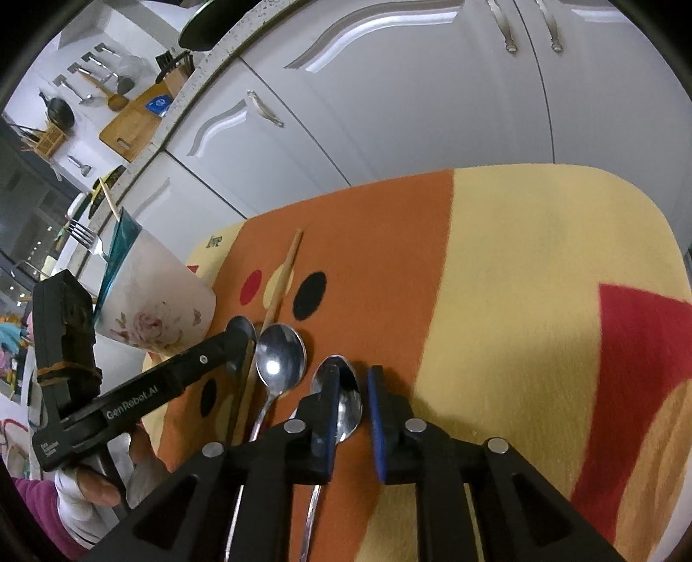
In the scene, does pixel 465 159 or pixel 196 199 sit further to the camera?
pixel 196 199

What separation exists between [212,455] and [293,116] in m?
0.557

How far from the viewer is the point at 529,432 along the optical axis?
0.258 feet

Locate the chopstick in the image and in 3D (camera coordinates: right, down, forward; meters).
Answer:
(286,273), at (-0.049, -0.027, 0.204)

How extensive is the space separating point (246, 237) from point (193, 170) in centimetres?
60.6

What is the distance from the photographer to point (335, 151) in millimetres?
489

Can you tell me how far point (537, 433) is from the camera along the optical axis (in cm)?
7.6

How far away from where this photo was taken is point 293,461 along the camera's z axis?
70mm

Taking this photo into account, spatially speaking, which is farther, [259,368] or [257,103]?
[257,103]

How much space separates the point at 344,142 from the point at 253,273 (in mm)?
377

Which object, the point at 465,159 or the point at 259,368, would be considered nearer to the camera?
the point at 259,368

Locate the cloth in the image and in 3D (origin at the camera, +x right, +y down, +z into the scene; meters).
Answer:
(541,277), at (0.092, -0.014, 0.102)

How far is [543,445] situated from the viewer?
0.238 feet

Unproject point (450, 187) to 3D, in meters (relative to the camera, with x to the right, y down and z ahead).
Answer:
(0.068, -0.080, 0.156)

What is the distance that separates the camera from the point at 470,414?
0.315 ft

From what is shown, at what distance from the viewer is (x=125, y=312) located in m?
0.169

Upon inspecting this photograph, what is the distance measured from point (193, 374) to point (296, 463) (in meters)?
0.104

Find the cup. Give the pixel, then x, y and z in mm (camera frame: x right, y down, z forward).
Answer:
[160, 303], at (-168, -4, 196)

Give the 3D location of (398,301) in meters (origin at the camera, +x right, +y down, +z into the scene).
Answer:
(0.027, -0.003, 0.141)

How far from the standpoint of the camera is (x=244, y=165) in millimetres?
592
